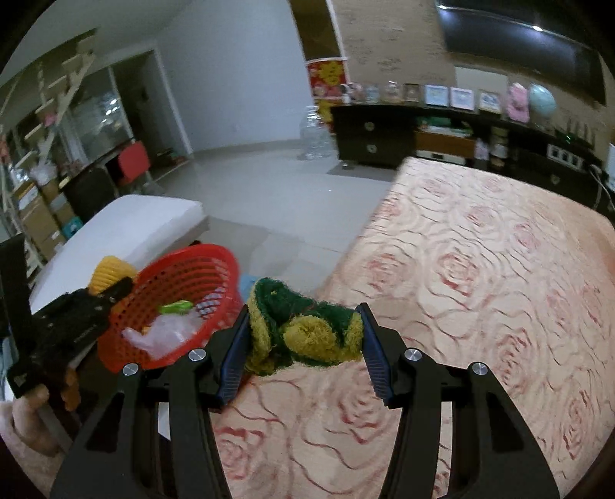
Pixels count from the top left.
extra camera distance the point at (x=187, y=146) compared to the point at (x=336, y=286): 2787 mm
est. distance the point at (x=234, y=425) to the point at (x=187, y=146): 3837 mm
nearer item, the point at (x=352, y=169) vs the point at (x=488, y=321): the point at (x=488, y=321)
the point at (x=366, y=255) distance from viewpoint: 307 mm
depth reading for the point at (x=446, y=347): 189 mm
